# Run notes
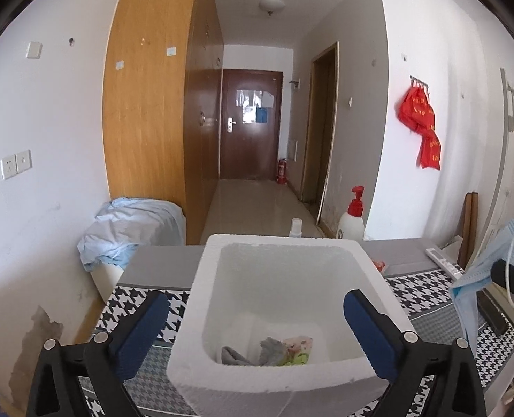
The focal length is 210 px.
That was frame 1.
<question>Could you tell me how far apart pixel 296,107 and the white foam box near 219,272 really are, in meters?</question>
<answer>In the real scene, pixel 296,107 and the white foam box near 219,272 are separated by 3.44 m, point to point.</answer>
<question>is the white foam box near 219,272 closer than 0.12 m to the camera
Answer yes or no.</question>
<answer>No.</answer>
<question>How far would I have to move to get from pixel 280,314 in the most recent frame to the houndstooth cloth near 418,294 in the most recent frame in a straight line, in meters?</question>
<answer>The vector from pixel 280,314 in the most recent frame to the houndstooth cloth near 418,294 in the most recent frame has a length of 0.34 m.</answer>
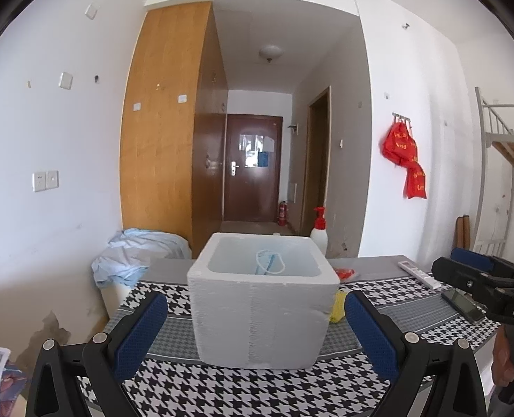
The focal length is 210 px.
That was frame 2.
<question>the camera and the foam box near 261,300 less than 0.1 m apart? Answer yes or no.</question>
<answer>No.</answer>
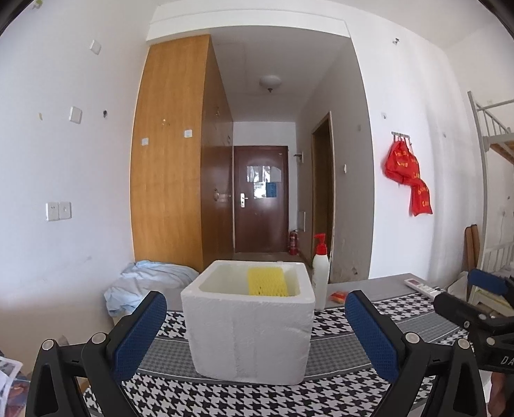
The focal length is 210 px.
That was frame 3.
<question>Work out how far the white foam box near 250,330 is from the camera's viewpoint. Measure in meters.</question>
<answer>From where the picture was taken, the white foam box near 250,330 is about 0.24 m away.</answer>
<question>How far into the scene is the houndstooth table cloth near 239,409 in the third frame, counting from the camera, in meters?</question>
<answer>Along the camera's viewing axis, the houndstooth table cloth near 239,409 in the third frame is 0.20 m out.</answer>
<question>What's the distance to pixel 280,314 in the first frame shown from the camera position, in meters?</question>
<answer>Pixel 280,314 in the first frame shown sits 0.27 m from the camera.</answer>
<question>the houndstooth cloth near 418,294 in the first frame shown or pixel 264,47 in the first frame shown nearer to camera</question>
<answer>When the houndstooth cloth near 418,294 in the first frame shown and pixel 264,47 in the first frame shown are compared by distance to the camera, the closer is the houndstooth cloth near 418,294 in the first frame shown.</answer>
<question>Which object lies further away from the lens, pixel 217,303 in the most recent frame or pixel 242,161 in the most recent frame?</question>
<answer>Of pixel 217,303 in the most recent frame and pixel 242,161 in the most recent frame, the one sitting further away is pixel 242,161 in the most recent frame.</answer>
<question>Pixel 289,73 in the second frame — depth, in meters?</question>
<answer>Seen from the camera, pixel 289,73 in the second frame lies at a depth of 2.80 m.</answer>
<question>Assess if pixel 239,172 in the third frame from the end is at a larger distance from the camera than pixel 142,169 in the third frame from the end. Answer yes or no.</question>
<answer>Yes.</answer>
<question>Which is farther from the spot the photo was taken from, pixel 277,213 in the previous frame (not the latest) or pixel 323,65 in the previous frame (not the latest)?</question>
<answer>Comparing pixel 277,213 in the previous frame (not the latest) with pixel 323,65 in the previous frame (not the latest), the object at greater depth is pixel 277,213 in the previous frame (not the latest).</answer>
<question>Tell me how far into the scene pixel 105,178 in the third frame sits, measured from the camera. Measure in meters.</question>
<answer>The camera is separated from pixel 105,178 in the third frame by 1.15 m.</answer>
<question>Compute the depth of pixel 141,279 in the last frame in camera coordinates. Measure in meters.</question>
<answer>Relative to the camera, pixel 141,279 in the last frame sits at a depth of 1.24 m.</answer>
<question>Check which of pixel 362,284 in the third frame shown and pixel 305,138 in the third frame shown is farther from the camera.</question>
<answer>Of the pair pixel 362,284 in the third frame shown and pixel 305,138 in the third frame shown, the one farther out is pixel 305,138 in the third frame shown.</answer>
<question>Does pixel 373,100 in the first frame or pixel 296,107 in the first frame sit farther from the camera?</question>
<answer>Of pixel 373,100 in the first frame and pixel 296,107 in the first frame, the more distant from the viewpoint is pixel 296,107 in the first frame.</answer>
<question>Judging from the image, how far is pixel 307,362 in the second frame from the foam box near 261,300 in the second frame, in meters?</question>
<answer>A straight line from pixel 307,362 in the second frame to the foam box near 261,300 in the second frame would be 0.14 m long.</answer>
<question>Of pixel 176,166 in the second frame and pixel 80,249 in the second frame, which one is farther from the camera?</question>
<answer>From the camera's viewpoint, the farther of pixel 80,249 in the second frame and pixel 176,166 in the second frame is pixel 176,166 in the second frame.</answer>
